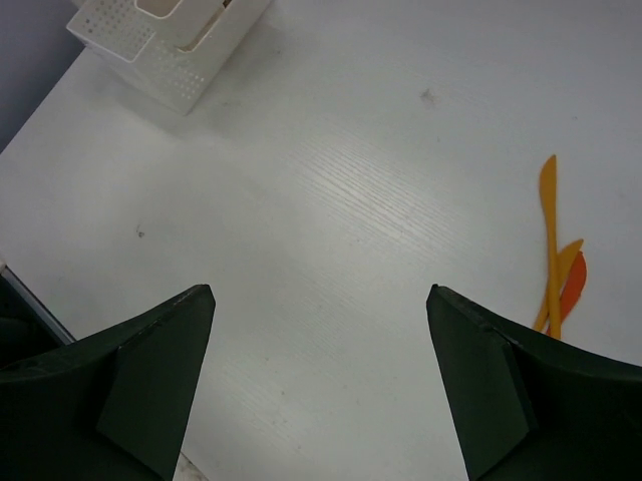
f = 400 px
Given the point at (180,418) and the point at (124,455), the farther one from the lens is the point at (180,418).
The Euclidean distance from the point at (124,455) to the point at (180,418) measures 0.032 m.
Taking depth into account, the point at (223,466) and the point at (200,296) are 0.305 m apart.
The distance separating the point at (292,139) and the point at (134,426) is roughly 0.384 m.
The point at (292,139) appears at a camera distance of 0.442 m.
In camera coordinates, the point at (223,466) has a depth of 0.366 m.
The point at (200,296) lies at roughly 0.136 m from the camera.
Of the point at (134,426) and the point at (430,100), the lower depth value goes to the point at (134,426).
